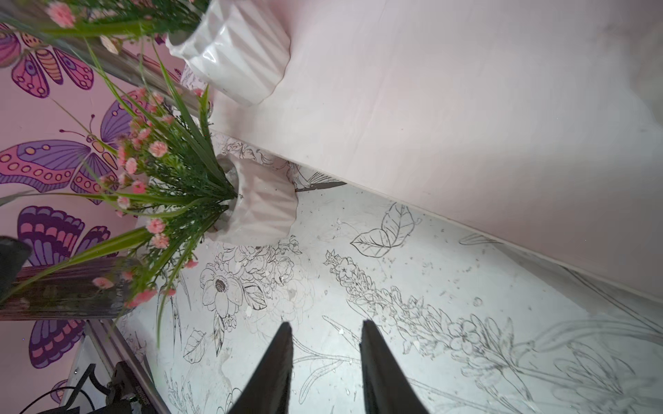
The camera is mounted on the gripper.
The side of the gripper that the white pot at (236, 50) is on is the left.
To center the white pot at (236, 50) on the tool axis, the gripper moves 3.2 inches to the left and 4.3 inches up.
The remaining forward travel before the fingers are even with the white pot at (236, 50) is 7.0 inches.
